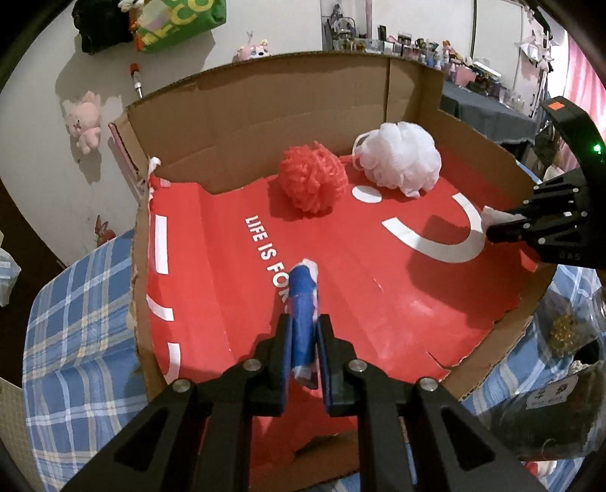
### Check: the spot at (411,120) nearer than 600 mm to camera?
Yes

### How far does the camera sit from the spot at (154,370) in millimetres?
84

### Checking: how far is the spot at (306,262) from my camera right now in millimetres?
155

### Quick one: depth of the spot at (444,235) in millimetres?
195

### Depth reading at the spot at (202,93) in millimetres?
151

